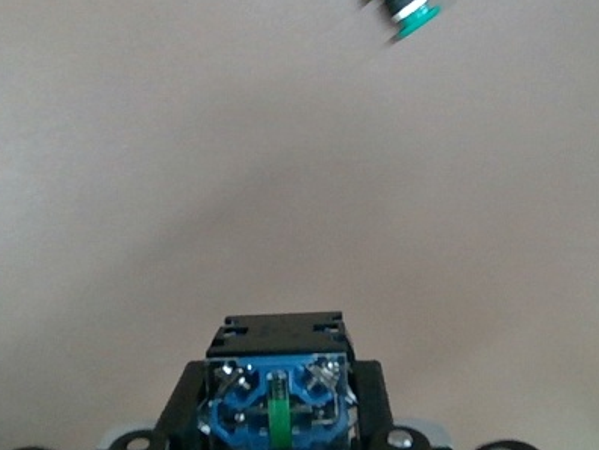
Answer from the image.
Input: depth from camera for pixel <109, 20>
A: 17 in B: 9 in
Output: A
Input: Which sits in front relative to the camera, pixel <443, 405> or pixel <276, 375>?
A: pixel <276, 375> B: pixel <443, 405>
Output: A
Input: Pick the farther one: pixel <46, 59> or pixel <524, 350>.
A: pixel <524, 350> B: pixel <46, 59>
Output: A
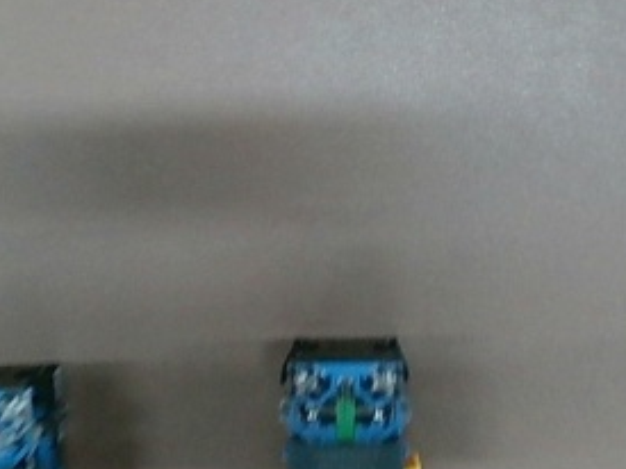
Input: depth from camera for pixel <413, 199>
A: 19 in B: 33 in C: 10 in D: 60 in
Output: C
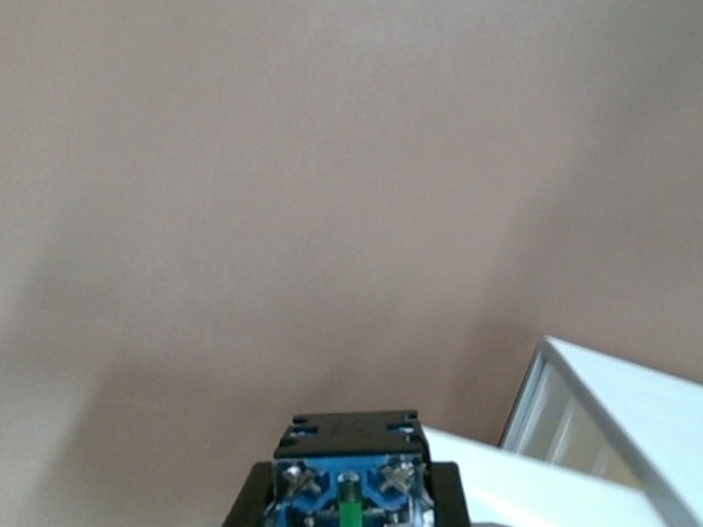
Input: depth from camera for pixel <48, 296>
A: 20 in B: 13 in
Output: A
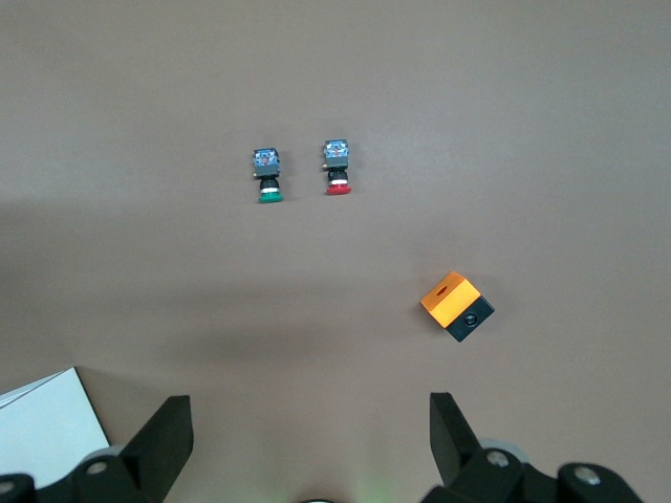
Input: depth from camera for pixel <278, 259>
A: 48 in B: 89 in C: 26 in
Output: C
